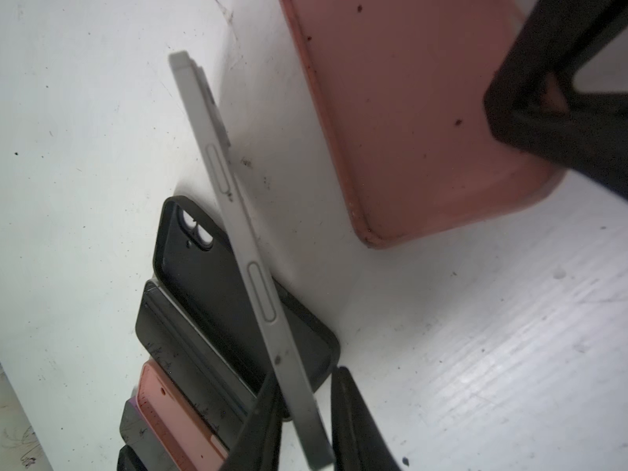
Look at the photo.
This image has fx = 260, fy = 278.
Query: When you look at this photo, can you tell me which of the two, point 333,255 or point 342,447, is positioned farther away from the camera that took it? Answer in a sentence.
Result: Between point 333,255 and point 342,447, the object deeper in the scene is point 333,255.
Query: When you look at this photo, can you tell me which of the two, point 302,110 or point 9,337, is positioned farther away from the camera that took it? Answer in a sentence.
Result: Between point 302,110 and point 9,337, the object deeper in the scene is point 9,337.
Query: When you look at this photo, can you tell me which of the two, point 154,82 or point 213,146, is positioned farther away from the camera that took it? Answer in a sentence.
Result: Between point 154,82 and point 213,146, the object deeper in the scene is point 154,82.
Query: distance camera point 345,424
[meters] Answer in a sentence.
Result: Point 345,424 is at a depth of 0.070 m.
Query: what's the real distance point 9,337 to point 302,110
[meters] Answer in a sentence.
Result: The vector from point 9,337 to point 302,110 has a length of 0.751 m.
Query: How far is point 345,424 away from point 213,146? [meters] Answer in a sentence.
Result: From point 345,424 to point 213,146 it is 0.086 m.
